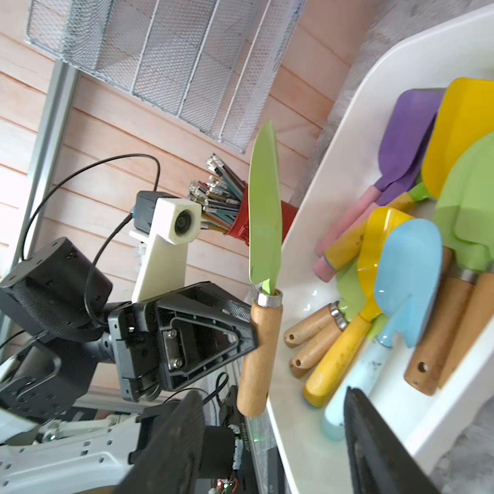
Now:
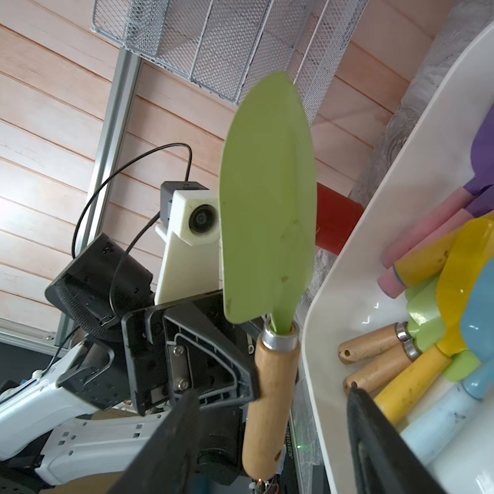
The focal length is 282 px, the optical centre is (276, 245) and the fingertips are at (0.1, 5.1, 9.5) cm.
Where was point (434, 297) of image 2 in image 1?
[356, 274]
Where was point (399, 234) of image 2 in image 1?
[328, 228]
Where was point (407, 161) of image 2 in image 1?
[330, 165]
